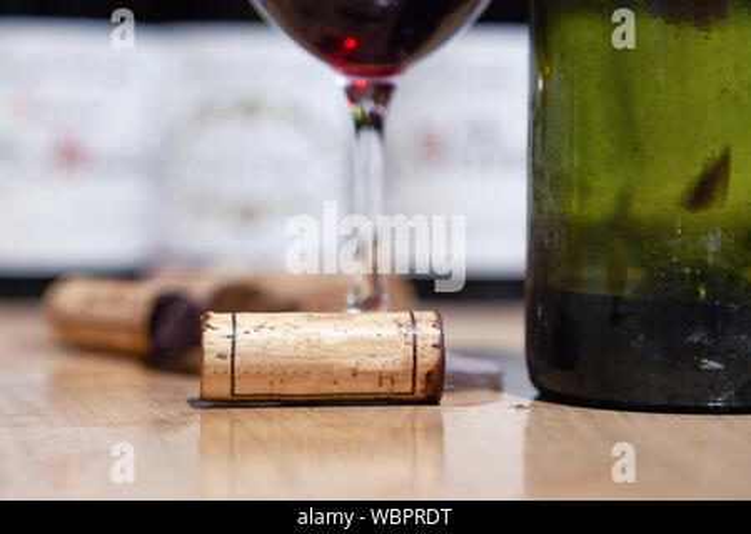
**What is the maximum extent of the wine cork at (322, 357) (centimeters)? Use a full sentence.**
At its longest, the wine cork at (322, 357) measures roughly 4.7 cm.

**So how far away from us is the wine glass stem in this picture (centimeters)? Use a full sentence.**
Seen from the camera, the wine glass stem lies at a depth of 39.1 cm.

